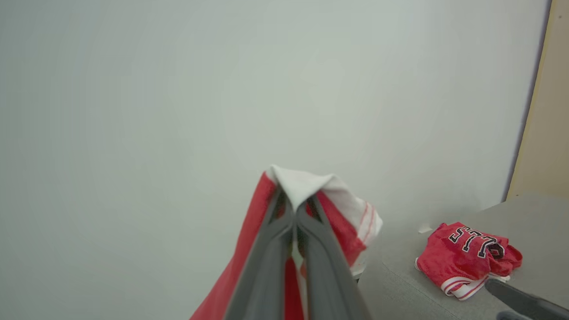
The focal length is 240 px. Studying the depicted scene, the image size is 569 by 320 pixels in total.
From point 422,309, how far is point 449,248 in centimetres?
14.1

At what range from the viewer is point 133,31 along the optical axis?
45.2 centimetres

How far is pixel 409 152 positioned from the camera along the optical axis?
899mm

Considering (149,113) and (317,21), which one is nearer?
(149,113)

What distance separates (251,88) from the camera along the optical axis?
57.8 cm

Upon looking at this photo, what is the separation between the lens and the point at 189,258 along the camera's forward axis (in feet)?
1.935

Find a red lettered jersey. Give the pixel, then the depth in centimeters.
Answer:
(464, 255), 45.7 centimeters

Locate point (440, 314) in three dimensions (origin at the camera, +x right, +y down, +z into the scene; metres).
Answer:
(0.305, 0.302, 0.434)

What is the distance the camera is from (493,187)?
4.420 ft

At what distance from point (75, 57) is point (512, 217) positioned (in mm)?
1190

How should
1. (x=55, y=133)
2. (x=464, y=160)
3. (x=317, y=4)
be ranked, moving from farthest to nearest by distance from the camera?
1. (x=464, y=160)
2. (x=317, y=4)
3. (x=55, y=133)

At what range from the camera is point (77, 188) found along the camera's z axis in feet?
1.504

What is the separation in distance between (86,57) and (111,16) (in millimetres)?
87

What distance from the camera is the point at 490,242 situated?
0.436m

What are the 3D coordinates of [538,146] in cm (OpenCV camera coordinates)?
(135.8, -7.7, 118.5)

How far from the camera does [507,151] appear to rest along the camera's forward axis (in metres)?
1.318

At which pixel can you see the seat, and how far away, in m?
(552,236), 0.582 m

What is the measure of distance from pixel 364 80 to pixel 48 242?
2.836 ft

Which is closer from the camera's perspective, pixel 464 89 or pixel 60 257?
pixel 60 257
